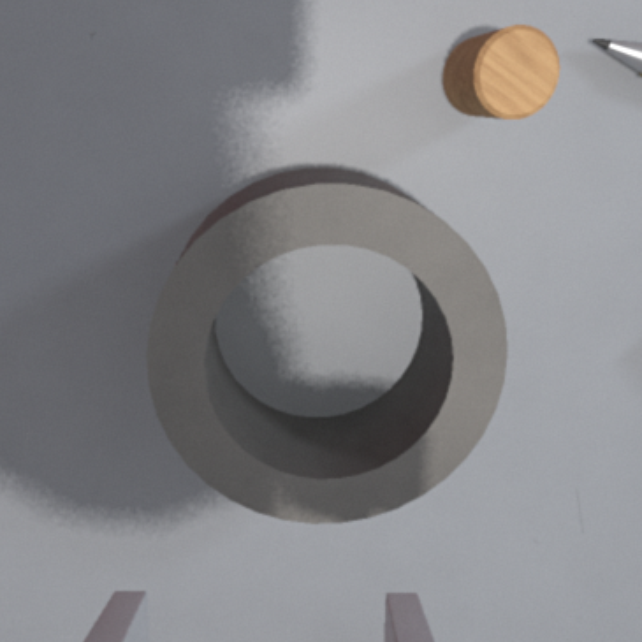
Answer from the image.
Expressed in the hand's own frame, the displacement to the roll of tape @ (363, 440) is 2.8cm to the right, 1.7cm up and 9.0cm forward.
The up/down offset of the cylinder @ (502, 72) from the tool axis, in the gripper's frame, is 13.3cm up.
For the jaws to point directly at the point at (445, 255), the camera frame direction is up.
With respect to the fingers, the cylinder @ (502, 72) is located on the right.
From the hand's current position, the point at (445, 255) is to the right.
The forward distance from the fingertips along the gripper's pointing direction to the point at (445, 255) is 5.9cm.
